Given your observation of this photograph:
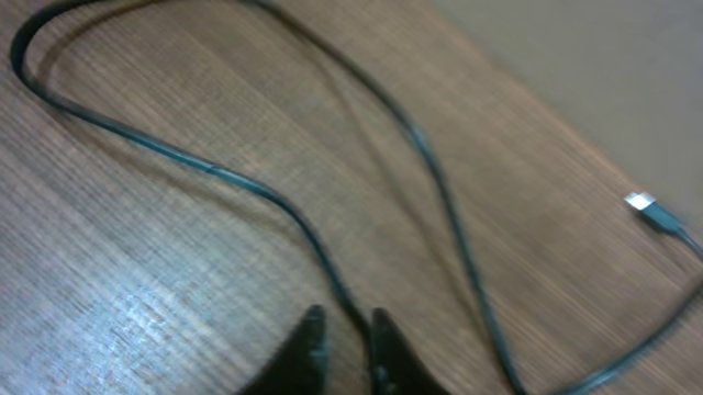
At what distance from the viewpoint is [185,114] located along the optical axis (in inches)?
4.96

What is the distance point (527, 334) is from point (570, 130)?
122 millimetres

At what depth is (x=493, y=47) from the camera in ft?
0.643

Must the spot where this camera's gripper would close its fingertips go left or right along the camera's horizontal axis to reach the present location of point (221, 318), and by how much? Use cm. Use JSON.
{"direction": "left", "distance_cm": 3.6}

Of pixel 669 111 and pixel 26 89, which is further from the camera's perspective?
pixel 669 111

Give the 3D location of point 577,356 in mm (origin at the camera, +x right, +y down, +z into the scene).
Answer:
(84, 59, 132)

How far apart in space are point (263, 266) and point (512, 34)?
0.173 meters

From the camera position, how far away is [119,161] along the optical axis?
0.111 meters

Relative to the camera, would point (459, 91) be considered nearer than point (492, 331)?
No

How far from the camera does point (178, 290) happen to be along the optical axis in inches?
3.95

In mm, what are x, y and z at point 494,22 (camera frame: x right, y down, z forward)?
(76, -94, 189)

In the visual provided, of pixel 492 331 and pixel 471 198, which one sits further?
pixel 471 198

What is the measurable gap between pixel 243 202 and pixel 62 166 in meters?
0.053

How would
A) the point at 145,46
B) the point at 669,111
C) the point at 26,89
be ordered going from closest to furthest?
the point at 26,89 < the point at 145,46 < the point at 669,111

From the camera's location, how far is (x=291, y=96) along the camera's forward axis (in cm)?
14.5

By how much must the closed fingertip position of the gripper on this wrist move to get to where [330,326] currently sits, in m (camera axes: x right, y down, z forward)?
(-0.006, 0.005, 0.014)

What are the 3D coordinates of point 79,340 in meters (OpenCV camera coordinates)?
(-0.068, 0.036, 0.088)

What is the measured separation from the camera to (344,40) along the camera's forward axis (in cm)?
17.0

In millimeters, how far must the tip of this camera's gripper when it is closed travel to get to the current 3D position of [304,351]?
25

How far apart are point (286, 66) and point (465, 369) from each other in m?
0.134

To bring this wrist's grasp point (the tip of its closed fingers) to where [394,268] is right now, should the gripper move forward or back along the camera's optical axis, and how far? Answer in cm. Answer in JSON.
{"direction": "forward", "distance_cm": 2.9}

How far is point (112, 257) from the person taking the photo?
0.324ft

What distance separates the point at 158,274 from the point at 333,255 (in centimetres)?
5.2

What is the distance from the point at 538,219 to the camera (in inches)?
6.18

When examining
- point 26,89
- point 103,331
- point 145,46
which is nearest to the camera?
point 103,331

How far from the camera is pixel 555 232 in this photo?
0.514 feet

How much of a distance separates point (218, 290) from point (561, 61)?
0.190 meters
